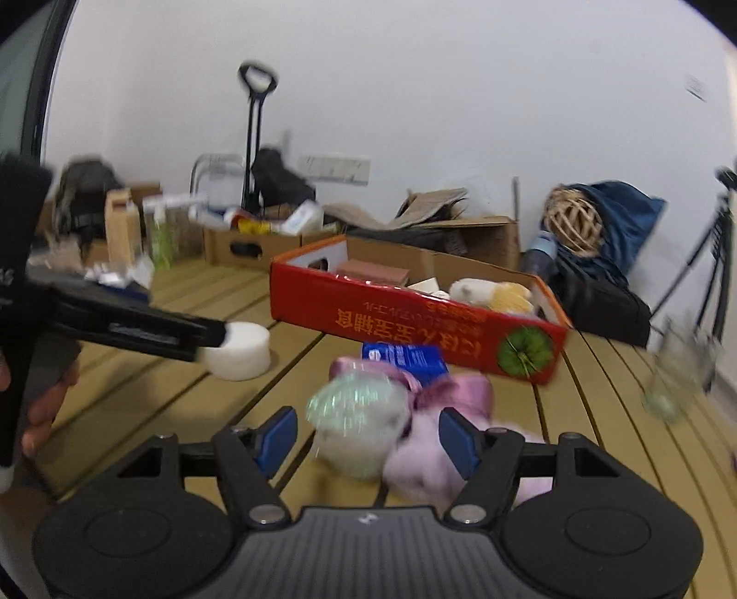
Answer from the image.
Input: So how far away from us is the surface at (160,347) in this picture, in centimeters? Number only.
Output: 15.1
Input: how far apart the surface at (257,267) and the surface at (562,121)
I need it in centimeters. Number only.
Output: 100.1
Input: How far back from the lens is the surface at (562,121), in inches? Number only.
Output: 31.6
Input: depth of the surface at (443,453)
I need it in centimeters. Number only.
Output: 17.6
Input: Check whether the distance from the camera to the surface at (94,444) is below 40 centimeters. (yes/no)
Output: Yes.
